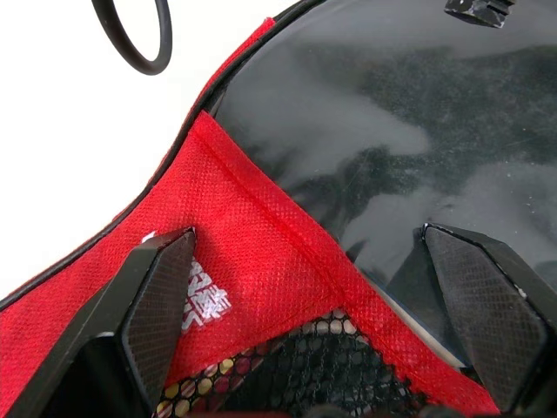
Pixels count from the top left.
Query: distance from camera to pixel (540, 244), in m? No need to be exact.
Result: It's 0.10m away.
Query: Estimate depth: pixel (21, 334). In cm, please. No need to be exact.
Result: Roughly 10cm from the viewpoint.
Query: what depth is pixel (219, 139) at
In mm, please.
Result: Its depth is about 113mm.
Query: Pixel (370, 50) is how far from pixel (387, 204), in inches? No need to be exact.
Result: About 2in.
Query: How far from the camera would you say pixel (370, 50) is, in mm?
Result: I'd say 125mm.
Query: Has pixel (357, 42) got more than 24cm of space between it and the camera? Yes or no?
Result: No
